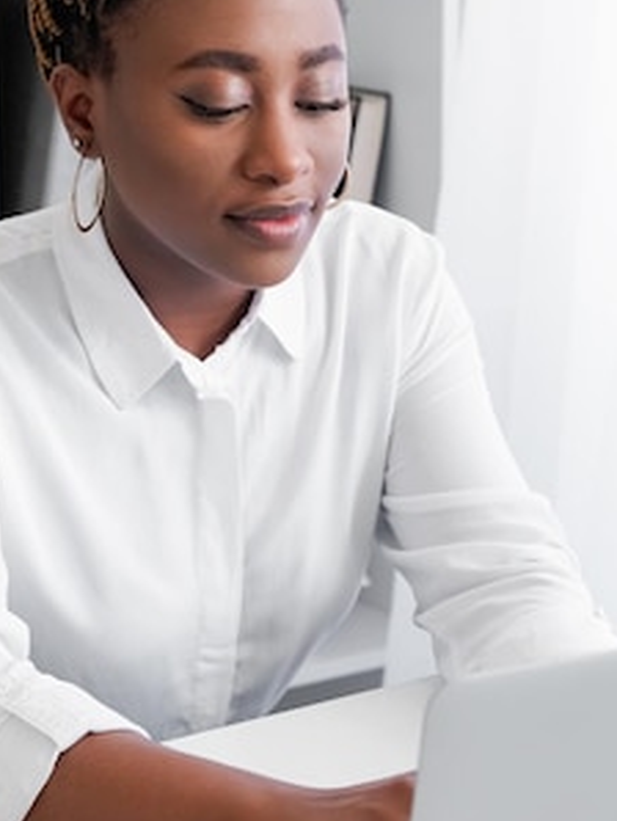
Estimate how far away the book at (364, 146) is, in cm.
280.3
